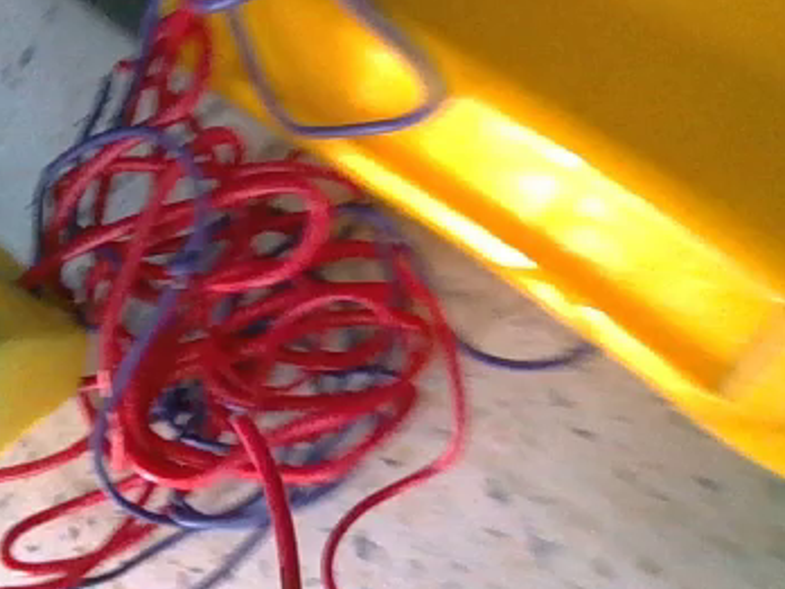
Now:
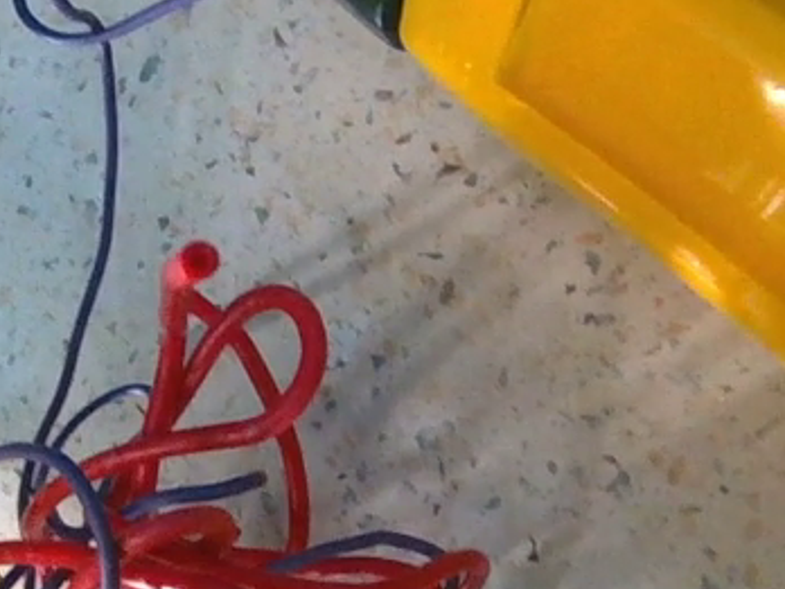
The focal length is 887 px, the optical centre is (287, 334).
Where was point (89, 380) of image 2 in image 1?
out of view
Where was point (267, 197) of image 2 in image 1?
hidden
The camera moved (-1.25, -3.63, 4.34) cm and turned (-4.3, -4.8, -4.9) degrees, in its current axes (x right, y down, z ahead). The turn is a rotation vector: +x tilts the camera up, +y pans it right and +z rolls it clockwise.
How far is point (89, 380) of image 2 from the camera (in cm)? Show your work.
Match in image 1: out of view, so can't triangulate
Depth by eye ≈ 16.2 cm
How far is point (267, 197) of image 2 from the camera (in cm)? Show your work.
Match in image 1: hidden, so can't triangulate
Depth by eye ≈ 14.9 cm
